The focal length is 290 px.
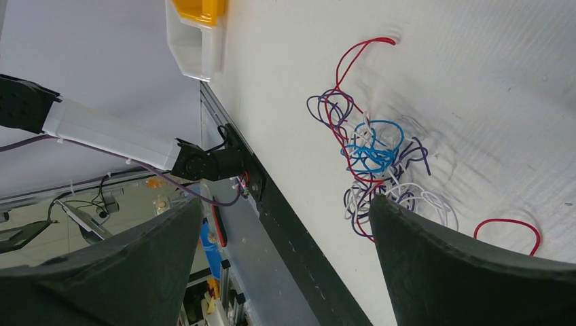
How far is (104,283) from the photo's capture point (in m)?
0.069

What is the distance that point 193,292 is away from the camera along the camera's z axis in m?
2.760

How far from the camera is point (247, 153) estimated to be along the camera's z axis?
23.36 inches

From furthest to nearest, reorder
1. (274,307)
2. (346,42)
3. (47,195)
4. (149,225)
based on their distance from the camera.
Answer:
(47,195)
(274,307)
(346,42)
(149,225)

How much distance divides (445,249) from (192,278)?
2952mm

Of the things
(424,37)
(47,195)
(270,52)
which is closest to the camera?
(424,37)

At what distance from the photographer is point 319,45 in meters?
0.338

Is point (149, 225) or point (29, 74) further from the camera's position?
point (29, 74)

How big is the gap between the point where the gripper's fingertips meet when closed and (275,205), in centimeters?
39.1

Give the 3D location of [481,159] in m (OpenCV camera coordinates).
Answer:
(0.140, -0.004, 0.210)

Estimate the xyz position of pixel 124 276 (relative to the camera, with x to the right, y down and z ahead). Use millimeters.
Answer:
(-44, 30, 78)

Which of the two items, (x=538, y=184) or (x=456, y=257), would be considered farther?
(x=538, y=184)

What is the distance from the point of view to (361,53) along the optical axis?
28.7 cm

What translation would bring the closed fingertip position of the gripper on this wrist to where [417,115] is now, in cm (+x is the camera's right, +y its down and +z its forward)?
(11.1, -6.0, 9.9)

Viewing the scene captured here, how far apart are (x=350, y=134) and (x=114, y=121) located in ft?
1.251

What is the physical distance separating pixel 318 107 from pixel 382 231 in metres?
0.238

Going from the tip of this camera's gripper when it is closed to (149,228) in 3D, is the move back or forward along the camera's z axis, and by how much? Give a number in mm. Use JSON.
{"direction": "back", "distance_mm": 50}

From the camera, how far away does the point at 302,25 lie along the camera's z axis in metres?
0.359

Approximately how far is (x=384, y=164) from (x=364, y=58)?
4.20 inches

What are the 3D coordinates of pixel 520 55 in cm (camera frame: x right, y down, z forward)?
(14.3, -6.8, 17.8)

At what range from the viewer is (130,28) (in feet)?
2.119

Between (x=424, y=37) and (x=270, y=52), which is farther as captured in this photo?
(x=270, y=52)

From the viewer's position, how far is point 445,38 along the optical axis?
215 mm

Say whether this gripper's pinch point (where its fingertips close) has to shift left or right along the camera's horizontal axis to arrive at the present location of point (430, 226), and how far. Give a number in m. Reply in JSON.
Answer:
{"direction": "right", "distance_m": 0.049}

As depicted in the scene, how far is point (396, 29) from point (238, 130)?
0.434 m

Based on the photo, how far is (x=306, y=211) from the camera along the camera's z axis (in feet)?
1.451

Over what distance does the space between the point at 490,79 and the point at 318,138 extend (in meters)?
0.208
